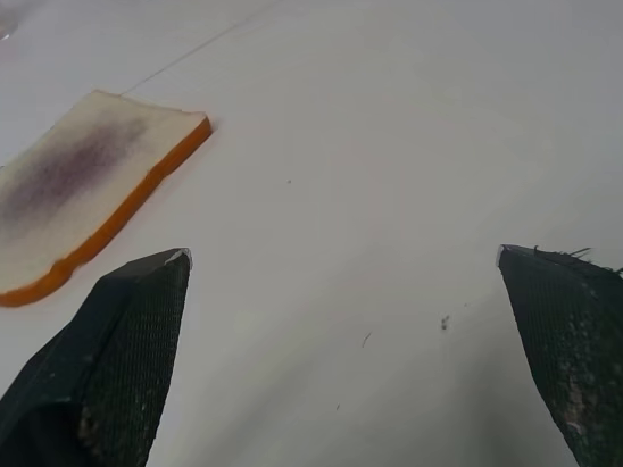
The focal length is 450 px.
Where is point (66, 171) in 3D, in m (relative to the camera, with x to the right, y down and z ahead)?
(-0.140, -0.036, 0.254)

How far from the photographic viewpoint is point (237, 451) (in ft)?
0.429

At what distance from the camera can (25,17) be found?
0.461 metres

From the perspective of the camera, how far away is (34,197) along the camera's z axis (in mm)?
249

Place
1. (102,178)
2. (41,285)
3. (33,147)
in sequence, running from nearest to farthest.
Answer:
(41,285) < (102,178) < (33,147)

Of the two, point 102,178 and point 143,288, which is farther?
point 102,178

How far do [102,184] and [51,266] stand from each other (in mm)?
51

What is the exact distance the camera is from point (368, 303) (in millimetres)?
156

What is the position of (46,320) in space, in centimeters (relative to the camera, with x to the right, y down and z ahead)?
(-11.7, 3.9, 19.6)

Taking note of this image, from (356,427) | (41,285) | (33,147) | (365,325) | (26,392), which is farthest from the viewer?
(33,147)

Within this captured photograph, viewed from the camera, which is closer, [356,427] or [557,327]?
[557,327]

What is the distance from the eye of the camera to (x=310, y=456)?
0.128 metres

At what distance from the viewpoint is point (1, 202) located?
256 mm

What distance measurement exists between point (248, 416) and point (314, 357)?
0.089 feet

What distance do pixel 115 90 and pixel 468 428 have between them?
300 mm

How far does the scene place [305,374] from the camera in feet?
0.474

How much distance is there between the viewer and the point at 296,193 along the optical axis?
0.200 metres

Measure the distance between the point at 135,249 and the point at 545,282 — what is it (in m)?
0.176

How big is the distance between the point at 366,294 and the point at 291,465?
5.9cm

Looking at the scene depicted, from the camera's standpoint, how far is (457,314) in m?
0.142

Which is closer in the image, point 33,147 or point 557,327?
point 557,327

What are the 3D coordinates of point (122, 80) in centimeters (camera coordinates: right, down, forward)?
(-13.4, -10.9, 31.4)
